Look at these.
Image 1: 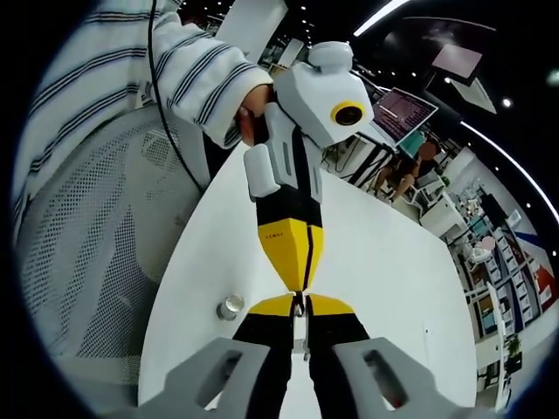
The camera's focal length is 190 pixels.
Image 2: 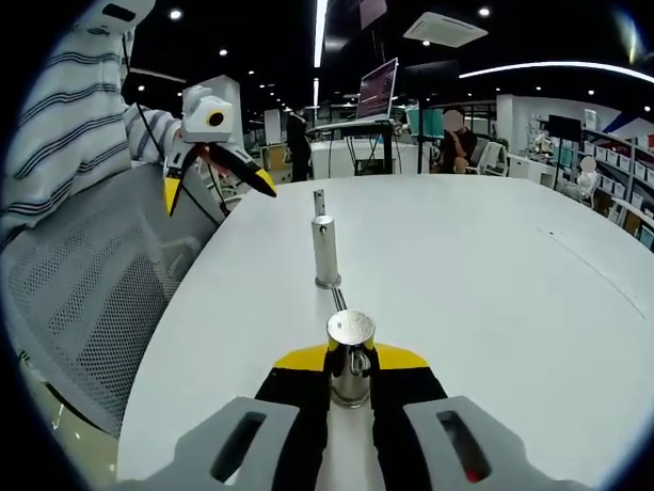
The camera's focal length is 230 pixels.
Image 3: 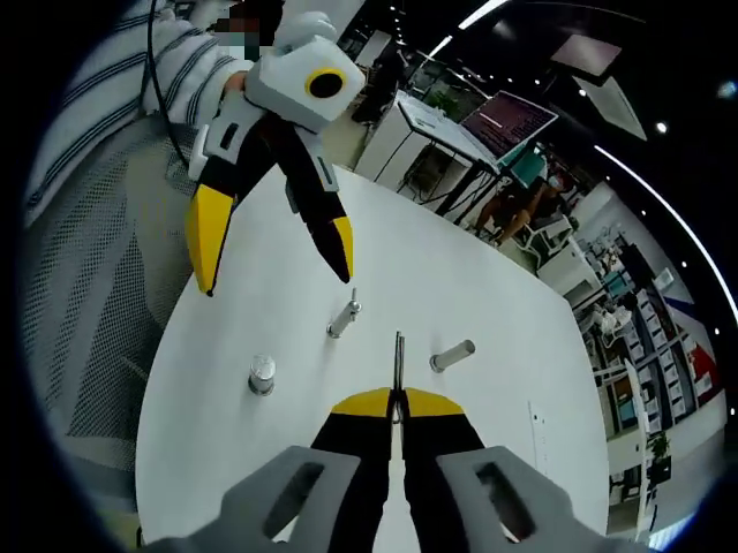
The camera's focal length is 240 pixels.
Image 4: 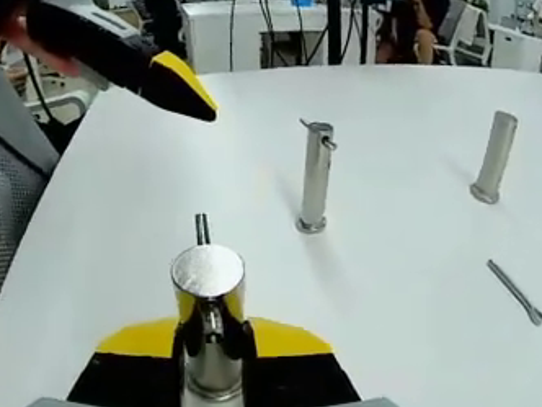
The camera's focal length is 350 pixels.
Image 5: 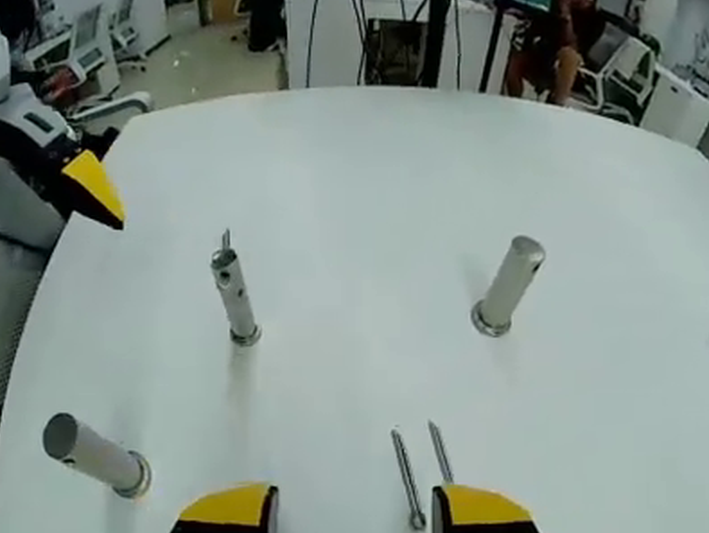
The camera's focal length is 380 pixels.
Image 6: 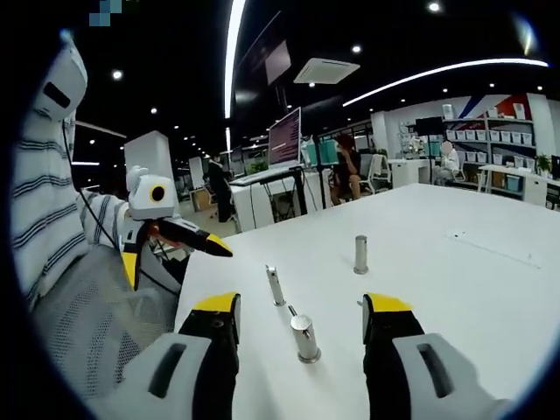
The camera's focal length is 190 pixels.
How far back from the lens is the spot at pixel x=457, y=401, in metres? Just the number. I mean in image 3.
0.30

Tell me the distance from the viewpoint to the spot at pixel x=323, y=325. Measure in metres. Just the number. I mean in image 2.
0.17

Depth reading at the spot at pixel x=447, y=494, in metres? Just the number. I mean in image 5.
0.09

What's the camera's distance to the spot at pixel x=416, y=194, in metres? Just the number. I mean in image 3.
2.23

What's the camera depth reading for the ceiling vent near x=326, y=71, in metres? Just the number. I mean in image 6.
2.42

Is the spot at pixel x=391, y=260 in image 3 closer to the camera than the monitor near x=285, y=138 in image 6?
yes

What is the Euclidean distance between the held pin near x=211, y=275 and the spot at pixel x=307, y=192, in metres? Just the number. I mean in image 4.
0.11

